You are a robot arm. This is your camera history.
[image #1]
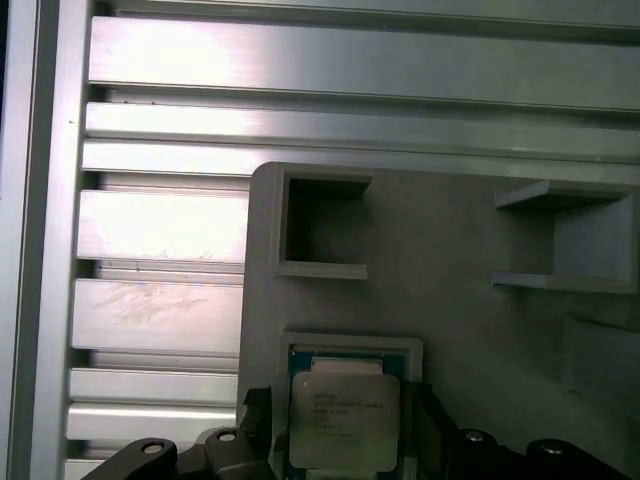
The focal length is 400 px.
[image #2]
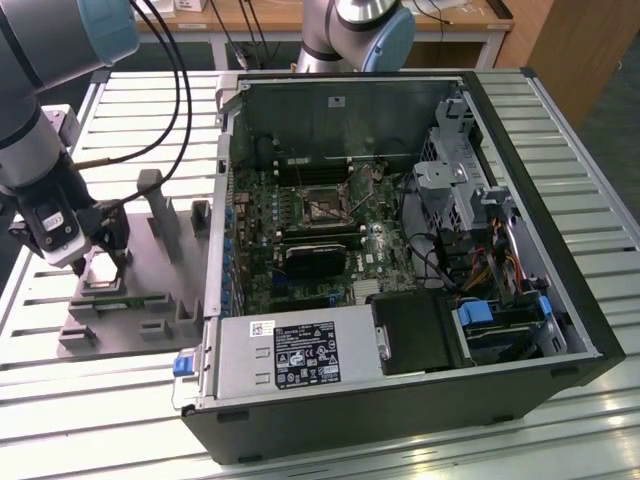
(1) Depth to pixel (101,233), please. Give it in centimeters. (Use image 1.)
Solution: 17.6 centimetres
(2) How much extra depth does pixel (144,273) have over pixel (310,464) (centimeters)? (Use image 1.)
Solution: 2.4 centimetres
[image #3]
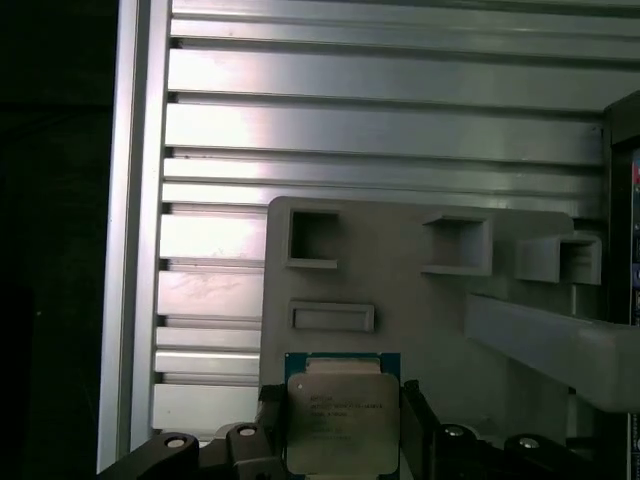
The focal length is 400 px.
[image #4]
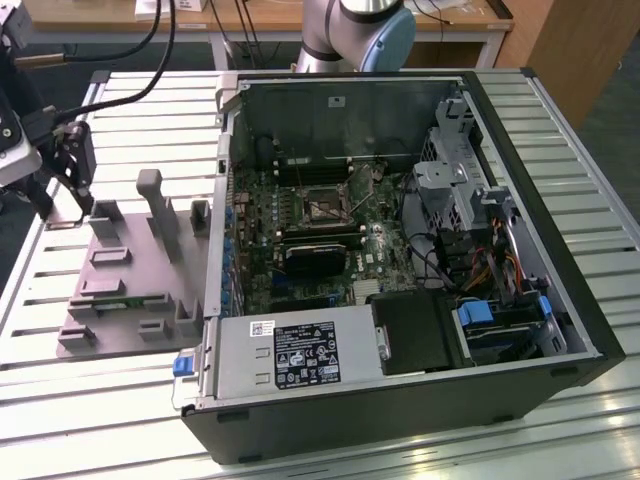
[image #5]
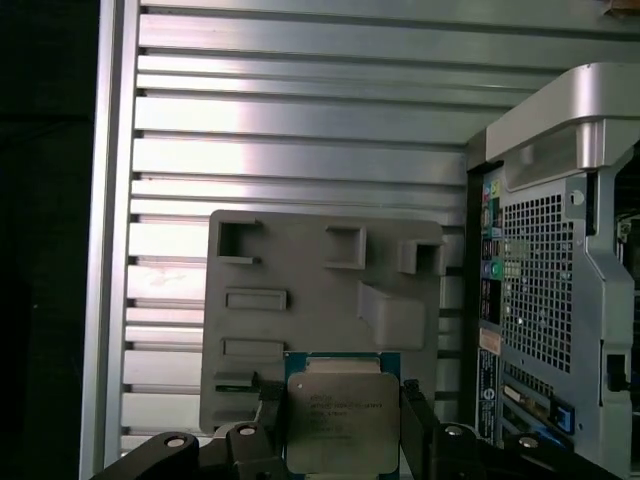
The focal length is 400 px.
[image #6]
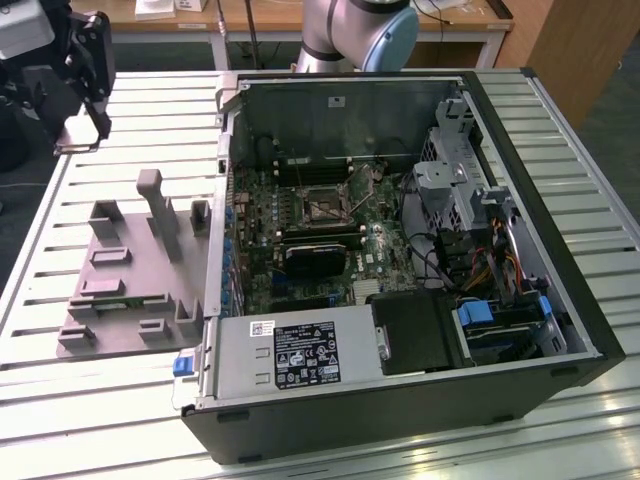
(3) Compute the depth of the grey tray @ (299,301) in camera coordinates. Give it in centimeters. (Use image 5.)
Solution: 36.8 centimetres
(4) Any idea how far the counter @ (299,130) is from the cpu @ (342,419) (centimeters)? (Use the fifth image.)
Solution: 28.9 centimetres
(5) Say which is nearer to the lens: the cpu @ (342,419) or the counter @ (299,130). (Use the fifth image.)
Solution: the cpu
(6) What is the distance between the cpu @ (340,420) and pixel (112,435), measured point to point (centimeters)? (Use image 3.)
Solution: 20.8 centimetres
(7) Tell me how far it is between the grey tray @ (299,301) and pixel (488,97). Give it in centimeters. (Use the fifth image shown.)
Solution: 26.9 centimetres
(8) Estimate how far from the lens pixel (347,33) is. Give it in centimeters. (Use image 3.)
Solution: 28.7 centimetres
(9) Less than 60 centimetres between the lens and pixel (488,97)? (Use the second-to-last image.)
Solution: yes
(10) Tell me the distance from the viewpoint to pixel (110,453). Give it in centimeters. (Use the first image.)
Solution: 17.6 centimetres
